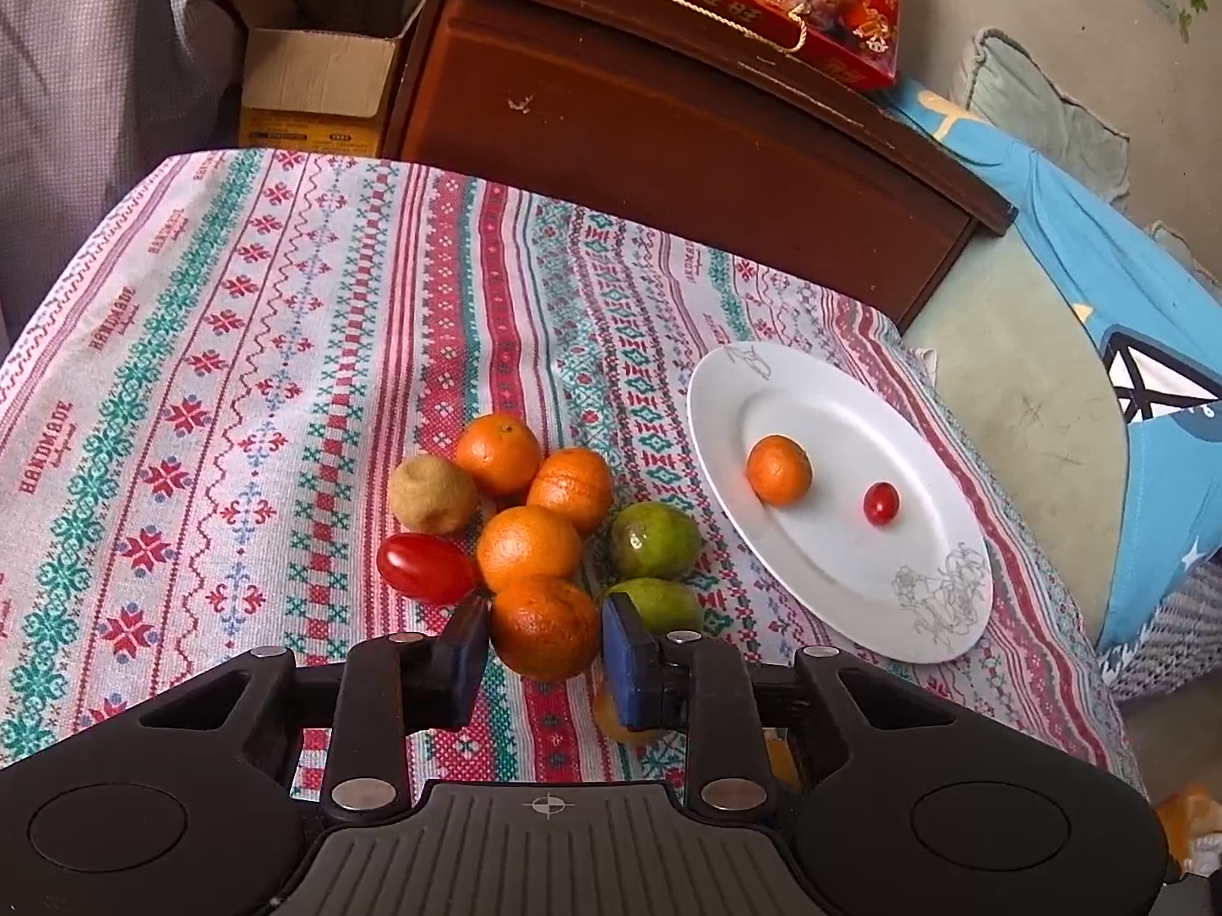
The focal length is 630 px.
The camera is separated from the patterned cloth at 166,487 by 17.8 cm.
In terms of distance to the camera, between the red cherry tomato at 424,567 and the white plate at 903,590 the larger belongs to the white plate.
